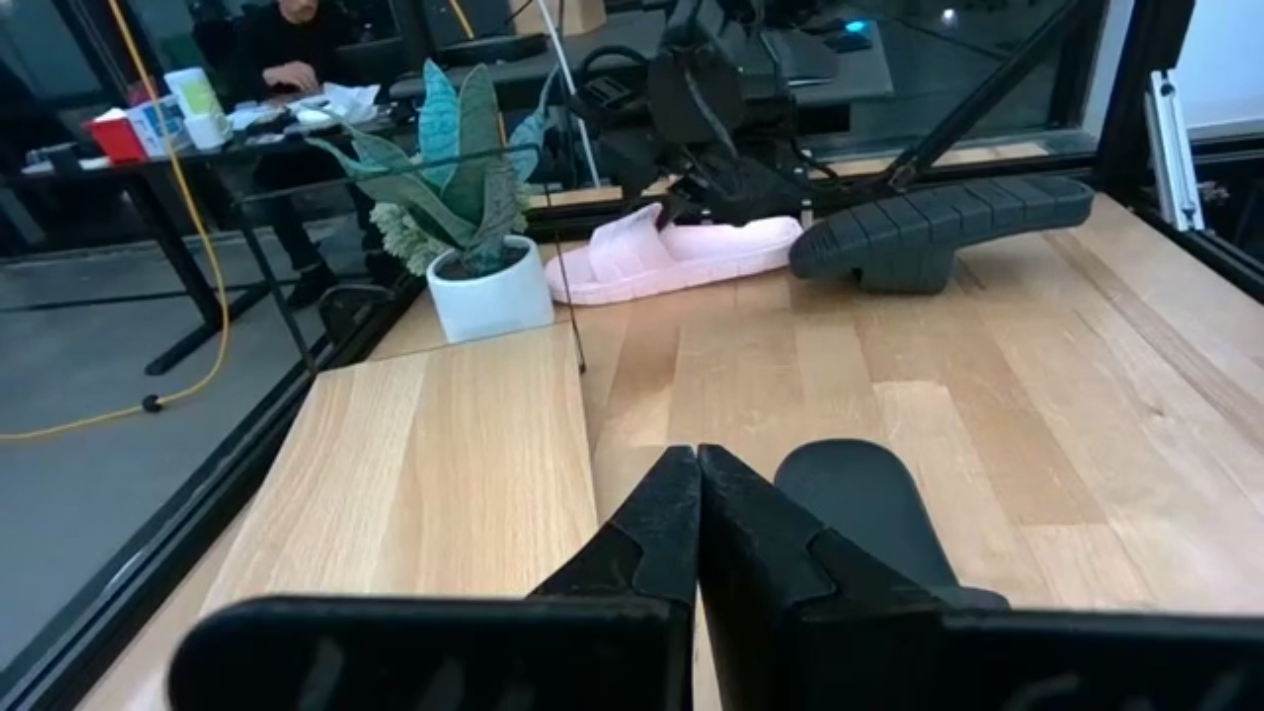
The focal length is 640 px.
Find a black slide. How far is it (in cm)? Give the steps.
Position in the image: (893, 239)
Opposite edges: (794, 273), (1090, 203)
Size in pixels = √((1090 − 794)² + (273 − 203)²) = 304 px
Physical size ≈ 23.1 cm
Distance = focal length × physical size / size in pixels = 640 × 23.1 / 304 = 48.6 cm
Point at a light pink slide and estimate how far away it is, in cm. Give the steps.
Position in the image: (638, 263)
Opposite edges: (567, 266), (794, 221)
Size in pixels = √((794 − 567)² + (266 − 221)²) = 231 px
Physical size ≈ 22.4 cm
Distance = focal length × physical size / size in pixels = 640 × 22.4 / 231 = 62.1 cm
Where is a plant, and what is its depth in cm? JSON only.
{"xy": [449, 204], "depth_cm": 46.9}
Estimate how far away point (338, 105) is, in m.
2.029
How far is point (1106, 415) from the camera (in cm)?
38.7
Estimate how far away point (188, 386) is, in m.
2.288
